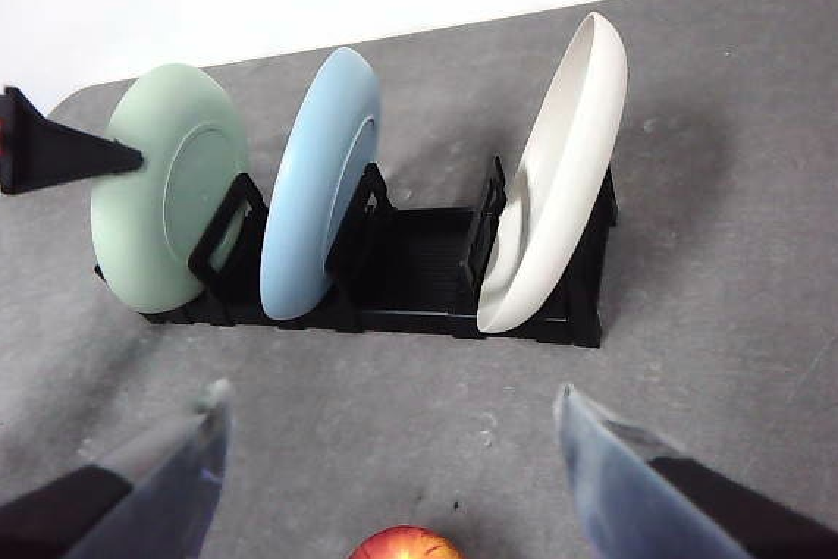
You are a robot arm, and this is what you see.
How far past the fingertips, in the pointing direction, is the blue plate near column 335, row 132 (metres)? 0.288
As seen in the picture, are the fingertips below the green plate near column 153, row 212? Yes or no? Yes
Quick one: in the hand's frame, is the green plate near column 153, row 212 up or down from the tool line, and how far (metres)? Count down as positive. 0.057
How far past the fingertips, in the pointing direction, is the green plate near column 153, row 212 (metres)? 0.347
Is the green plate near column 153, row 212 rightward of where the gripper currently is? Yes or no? No
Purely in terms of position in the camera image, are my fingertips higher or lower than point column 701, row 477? Higher
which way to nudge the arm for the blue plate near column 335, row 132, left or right left
